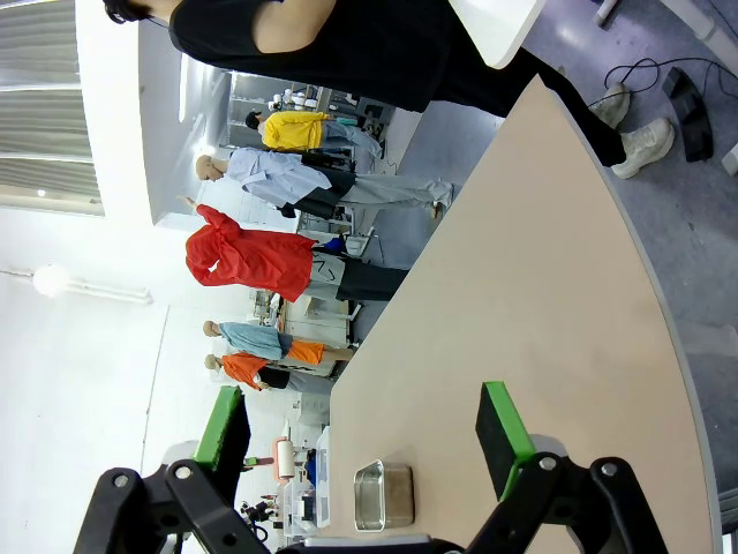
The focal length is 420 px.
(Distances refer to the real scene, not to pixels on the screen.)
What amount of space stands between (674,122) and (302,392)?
5.104 meters

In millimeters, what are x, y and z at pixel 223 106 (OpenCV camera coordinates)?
(-2099, -2529, 5346)

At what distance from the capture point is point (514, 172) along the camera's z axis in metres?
0.501

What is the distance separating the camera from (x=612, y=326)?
31.9cm

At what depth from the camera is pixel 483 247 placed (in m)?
0.558

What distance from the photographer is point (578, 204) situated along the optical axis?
1.249ft

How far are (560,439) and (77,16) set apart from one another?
394.7 cm

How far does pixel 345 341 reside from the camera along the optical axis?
4.744m

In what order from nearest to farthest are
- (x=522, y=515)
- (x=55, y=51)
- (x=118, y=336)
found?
(x=522, y=515) → (x=55, y=51) → (x=118, y=336)

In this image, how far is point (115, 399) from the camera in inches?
175.62

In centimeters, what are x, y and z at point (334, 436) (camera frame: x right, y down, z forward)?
(-10.8, 46.7, 121.8)

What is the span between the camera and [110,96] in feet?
9.896

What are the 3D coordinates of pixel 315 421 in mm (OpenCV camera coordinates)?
(-739, 1856, 5398)

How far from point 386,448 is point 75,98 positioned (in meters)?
4.518

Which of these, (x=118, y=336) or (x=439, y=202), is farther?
(x=118, y=336)

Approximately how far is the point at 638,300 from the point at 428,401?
41.9cm

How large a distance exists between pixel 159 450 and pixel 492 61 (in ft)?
17.477

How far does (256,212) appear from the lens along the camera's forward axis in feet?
16.992

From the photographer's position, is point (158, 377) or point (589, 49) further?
point (158, 377)

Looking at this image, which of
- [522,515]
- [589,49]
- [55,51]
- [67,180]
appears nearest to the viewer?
[522,515]

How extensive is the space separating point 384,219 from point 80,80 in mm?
3489

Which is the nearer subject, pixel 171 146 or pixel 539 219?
pixel 539 219

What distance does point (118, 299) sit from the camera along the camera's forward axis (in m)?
5.106
